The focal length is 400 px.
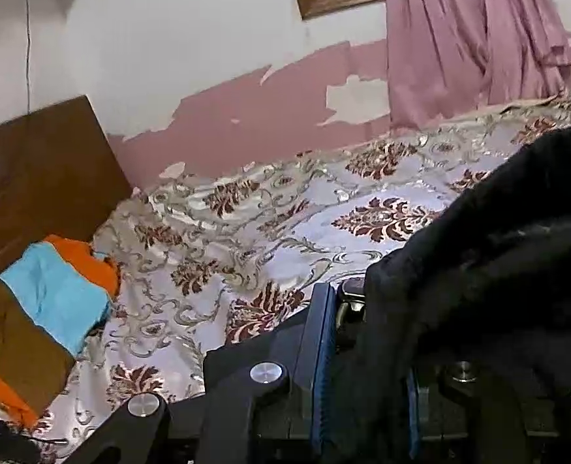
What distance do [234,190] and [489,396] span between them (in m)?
1.135

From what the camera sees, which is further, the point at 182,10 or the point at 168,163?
the point at 168,163

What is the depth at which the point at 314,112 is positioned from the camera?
1.364 meters

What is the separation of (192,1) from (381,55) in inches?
27.65

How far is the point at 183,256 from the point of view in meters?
0.998

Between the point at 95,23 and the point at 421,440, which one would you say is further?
the point at 95,23

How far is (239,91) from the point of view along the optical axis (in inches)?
53.80

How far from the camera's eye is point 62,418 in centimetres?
56.7

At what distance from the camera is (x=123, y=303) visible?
2.791 feet

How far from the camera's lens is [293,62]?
129.6 centimetres

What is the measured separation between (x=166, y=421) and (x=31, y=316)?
87.9cm

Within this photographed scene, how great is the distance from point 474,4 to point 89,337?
1442 mm

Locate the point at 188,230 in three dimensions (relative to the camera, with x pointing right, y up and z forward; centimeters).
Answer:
(-27.6, 0.2, 112.7)

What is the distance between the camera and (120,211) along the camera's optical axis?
50.15 inches

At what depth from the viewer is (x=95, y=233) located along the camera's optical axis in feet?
3.925

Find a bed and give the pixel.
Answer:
(262, 222)

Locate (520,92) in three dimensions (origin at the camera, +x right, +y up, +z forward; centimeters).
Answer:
(79.2, 47.4, 114.4)

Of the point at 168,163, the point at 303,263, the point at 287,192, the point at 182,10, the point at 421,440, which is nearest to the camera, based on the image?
the point at 421,440
